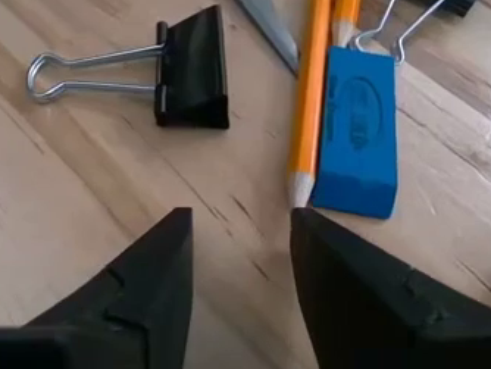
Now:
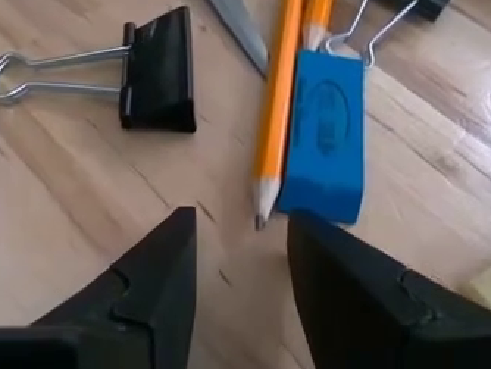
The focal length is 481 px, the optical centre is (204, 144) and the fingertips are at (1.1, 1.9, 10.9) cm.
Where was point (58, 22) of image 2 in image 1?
[91, 22]
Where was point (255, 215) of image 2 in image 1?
[289, 209]
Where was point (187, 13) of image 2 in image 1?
[218, 12]
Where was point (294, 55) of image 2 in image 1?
[325, 52]
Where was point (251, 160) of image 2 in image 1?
[285, 154]
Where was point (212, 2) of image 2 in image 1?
[241, 1]
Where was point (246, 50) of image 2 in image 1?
[276, 48]
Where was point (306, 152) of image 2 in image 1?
[339, 147]
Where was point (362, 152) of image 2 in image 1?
[395, 147]
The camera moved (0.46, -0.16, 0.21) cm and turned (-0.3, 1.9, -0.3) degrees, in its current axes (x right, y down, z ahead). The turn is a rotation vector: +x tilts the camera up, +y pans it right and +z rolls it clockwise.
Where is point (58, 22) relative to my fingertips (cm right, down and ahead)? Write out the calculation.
In image 1: (91, 22)
Lens distortion: small
Without the rotation = (91, 22) rotated by (0.3, -1.9, 0.3) degrees = (75, 18)
Parallax in x = 75 - 58 = 17 px
Pixels from centre = 75 - 204 = -129 px
Depth = (focal length * move right - pixels from centre * move ahead) / parallax = (481 * 0.46 - (-129) * 0.21) / 17 = (221.26 - (-27.09)) / 17 = 248.35 / 17 = 14.6 cm
Right of the camera = (x - centre x) * depth / focal length = (58 - 204) * 14.6 / 481 = -4.4 cm
Down from the camera = (y - centre y) * depth / focal length = (22 - 144) * 14.6 / 481 = -3.7 cm
Offset = (right, down, depth) - fingertips = (-4.4, -3.7, 14.6) - (1.1, 1.9, 10.9) = (-5.5, -5.6, 3.7) cm
Between the fingers? no
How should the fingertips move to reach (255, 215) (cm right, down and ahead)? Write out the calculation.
In image 1: (289, 209)
Lens distortion: small
Without the rotation = (289, 209) rotated by (0.3, -1.9, 0.3) degrees = (272, 207)
Parallax in x = 272 - 255 = 17 px
Pixels from centre = 272 - 204 = 68 px
Depth = (focal length * move right - pixels from centre * move ahead) / parallax = (481 * 0.46 - 68 * 0.21) / 17 = (221.26 - 14.28) / 17 = 206.98 / 17 = 12.2 cm
Right of the camera = (x - centre x) * depth / focal length = (255 - 204) * 12.2 / 481 = 1.3 cm
Down from the camera = (y - centre y) * depth / focal length = (215 - 144) * 12.2 / 481 = 1.8 cm
Offset = (right, down, depth) - fingertips = (1.3, 1.8, 12.2) - (1.1, 1.9, 10.9) = (0.2, -0.1, 1.3) cm
Between the fingers? maybe
